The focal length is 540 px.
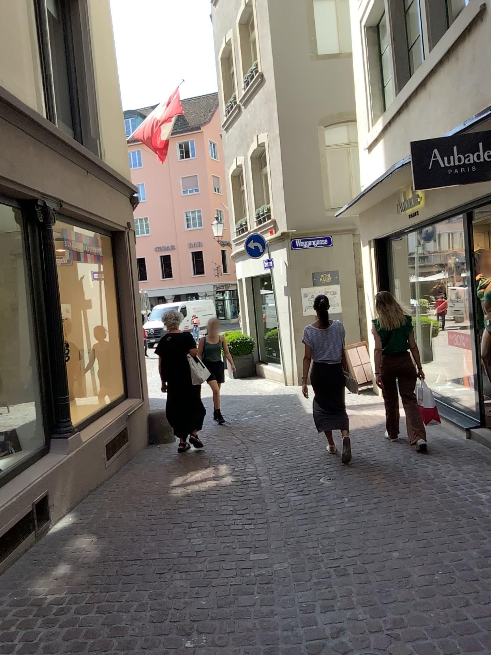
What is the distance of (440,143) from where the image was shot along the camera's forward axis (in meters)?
4.12

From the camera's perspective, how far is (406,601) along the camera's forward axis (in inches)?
103

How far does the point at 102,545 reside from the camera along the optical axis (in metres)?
3.62

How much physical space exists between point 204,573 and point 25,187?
9.49ft

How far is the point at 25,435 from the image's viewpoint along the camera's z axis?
14.6 feet

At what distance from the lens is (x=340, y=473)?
485 centimetres

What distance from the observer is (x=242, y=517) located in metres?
4.02

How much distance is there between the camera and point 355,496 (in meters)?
4.21

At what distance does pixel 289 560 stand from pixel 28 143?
3.44 m

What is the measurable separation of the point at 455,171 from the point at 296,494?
2815 mm

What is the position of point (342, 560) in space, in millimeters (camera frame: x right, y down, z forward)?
(557, 1358, 3146)

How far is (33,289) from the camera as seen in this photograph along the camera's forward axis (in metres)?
4.45

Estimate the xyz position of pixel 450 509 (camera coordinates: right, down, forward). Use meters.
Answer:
(1.39, 1.25, 3.71)

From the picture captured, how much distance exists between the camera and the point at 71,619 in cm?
272

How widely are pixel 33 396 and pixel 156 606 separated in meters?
2.34

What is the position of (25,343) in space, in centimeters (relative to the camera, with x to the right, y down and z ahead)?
(-183, 14, 450)
